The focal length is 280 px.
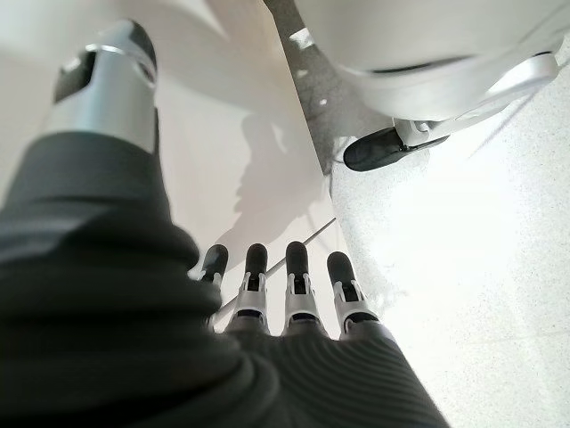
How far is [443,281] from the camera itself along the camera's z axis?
53.5 centimetres

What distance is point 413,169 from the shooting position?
53.5 cm

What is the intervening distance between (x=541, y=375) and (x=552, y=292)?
0.151m

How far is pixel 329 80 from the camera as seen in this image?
56.2 cm

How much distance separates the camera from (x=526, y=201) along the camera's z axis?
18.51 inches

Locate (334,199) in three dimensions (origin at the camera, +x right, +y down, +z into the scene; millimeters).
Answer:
(145, 4, 591)

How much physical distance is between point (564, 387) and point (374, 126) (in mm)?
548

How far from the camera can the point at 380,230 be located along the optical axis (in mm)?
567

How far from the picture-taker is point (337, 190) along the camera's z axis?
587 millimetres

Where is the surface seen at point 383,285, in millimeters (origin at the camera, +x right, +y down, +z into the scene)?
(238, 180, 576)

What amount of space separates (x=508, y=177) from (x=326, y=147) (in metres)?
0.302

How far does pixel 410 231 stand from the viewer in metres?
0.548

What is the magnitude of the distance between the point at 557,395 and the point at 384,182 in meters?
0.459

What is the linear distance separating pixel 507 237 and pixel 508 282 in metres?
0.079

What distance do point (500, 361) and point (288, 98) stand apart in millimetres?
594

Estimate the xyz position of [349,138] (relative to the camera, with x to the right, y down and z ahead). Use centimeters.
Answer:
(16.5, -11.6, 55.6)

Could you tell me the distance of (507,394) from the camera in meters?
0.512

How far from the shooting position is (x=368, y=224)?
57.5 cm
